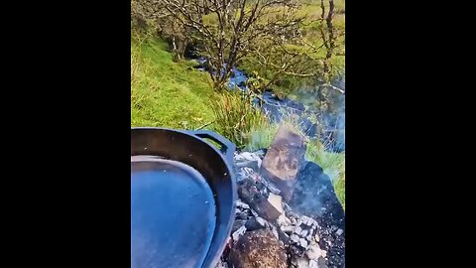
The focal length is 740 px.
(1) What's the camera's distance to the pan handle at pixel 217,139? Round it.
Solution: 1.5 meters
